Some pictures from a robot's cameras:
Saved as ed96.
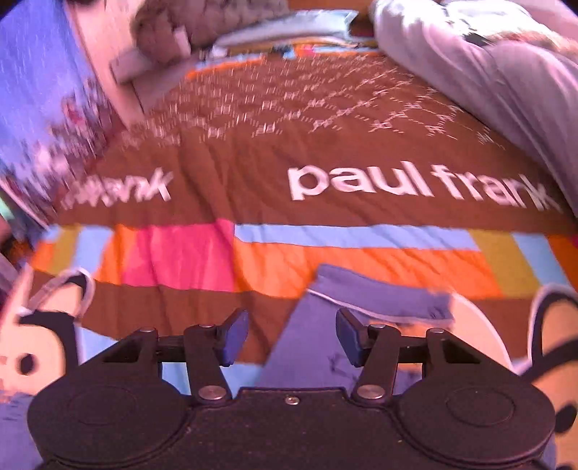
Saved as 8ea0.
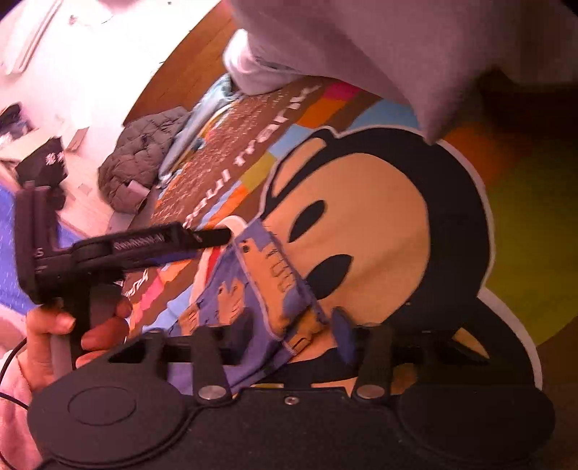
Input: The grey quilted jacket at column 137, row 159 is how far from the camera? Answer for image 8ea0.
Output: About 130.1 cm.
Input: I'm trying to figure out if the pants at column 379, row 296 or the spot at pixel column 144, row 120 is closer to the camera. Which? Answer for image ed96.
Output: The pants at column 379, row 296.
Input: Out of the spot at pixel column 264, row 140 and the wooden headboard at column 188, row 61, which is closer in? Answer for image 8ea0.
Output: The spot at pixel column 264, row 140.
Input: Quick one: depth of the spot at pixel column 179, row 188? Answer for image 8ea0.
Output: About 99.0 cm.
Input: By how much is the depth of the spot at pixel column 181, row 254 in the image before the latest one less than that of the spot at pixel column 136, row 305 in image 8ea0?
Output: 29.6 cm.
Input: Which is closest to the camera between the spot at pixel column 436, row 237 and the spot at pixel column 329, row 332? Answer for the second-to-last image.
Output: The spot at pixel column 329, row 332.
